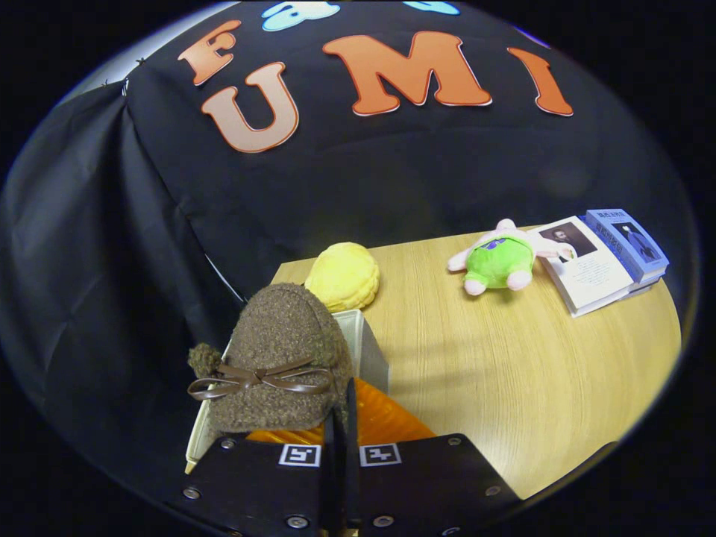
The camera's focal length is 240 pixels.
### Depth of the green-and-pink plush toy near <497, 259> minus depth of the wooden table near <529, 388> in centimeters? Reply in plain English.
Something like 11.2 cm.

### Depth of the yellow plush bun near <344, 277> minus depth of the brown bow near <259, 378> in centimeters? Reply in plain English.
Something like 35.1 cm.

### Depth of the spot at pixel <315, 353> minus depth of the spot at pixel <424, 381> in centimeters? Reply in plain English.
Something like -21.2 cm.

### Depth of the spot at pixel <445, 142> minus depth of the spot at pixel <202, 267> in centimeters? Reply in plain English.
Something like -21.9 cm.

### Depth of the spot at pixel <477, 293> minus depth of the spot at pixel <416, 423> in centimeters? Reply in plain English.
Something like 32.8 cm.

